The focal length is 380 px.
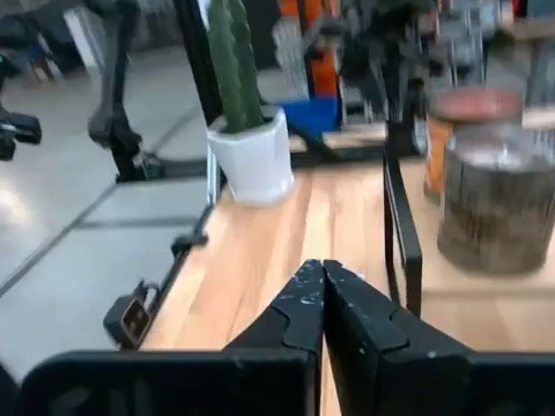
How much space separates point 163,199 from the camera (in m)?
2.759

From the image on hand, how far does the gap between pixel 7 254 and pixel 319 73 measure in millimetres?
2443

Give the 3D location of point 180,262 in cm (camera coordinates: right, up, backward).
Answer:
(-15.1, -8.6, -58.8)

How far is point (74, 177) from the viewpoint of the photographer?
11.101 feet

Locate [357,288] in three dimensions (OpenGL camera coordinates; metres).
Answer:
(0.018, -0.018, -0.084)

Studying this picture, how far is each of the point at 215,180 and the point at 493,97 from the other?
0.517 m

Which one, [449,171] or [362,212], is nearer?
[449,171]

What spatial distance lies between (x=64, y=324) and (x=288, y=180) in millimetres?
1664

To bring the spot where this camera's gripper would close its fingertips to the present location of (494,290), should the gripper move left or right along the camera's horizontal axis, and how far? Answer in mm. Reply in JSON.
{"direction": "right", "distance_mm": 139}

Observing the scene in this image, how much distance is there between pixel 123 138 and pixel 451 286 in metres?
0.755

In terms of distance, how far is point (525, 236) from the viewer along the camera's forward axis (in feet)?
0.788

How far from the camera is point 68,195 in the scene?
3092mm

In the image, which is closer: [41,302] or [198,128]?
[41,302]

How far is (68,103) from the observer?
5.365 metres

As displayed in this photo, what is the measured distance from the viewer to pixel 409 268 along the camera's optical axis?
0.257 m

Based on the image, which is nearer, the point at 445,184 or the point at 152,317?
the point at 445,184

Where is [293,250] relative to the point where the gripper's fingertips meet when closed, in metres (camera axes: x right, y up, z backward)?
(0.012, -0.045, -0.459)

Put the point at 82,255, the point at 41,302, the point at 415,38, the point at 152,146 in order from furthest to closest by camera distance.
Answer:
the point at 152,146 → the point at 82,255 → the point at 41,302 → the point at 415,38

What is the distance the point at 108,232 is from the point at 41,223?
0.671 meters

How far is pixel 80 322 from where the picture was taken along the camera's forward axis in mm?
1815

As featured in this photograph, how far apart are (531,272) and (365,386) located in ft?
0.830

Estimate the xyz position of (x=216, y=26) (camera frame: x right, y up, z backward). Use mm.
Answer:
(-93, 279, -575)

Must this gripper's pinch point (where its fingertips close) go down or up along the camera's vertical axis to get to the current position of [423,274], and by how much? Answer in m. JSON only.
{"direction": "down", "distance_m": 0.031}

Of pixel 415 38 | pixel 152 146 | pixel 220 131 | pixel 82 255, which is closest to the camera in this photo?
pixel 415 38

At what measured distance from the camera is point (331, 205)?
2.154 feet

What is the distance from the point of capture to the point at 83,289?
202.8cm

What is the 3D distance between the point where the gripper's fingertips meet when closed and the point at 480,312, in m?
0.219
